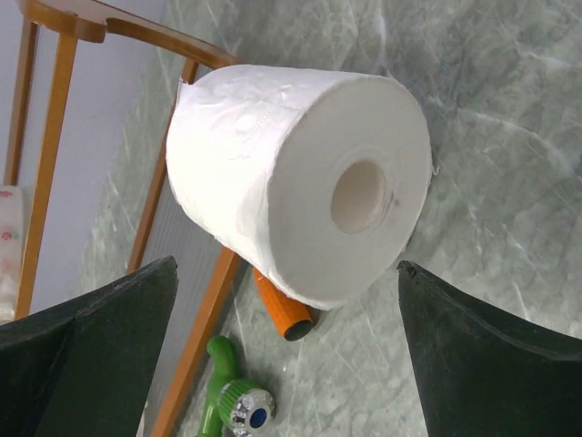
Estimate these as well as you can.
Operator: What's the camera's distance to pixel (514, 60) (m)? Answer in a sentence.
Robot: It's 0.19 m away.
Operator: For this image, determine the depth of pixel (209, 95). (Unit: m) Answer in a sentence.
Robot: Pixel (209, 95) sits about 0.20 m away.
Operator: What's the spatial distance between pixel (66, 369) and pixel (336, 212) (m)? Tell me briefly.
Robot: About 0.13 m, straight-line.
Operator: What distance separates pixel (336, 212) from the camera (m)? Answer in a sentence.
Robot: It's roughly 0.19 m from the lens.
Operator: Pixel (66, 369): more than 0.13 m from the lens or not?
Robot: No
Operator: Can you tell how far pixel (16, 305) is from the camera (m)? Tell me briefly.
Robot: Roughly 0.29 m from the viewpoint.
Operator: How far apart are pixel (209, 95) and pixel (196, 232) in real space, point to point (m)? Tell me briefly.
Robot: About 0.22 m, straight-line.
Operator: What's the distance from my viewpoint to pixel (540, 419) (m)? Tell me briefly.
Robot: 0.06 m or so.
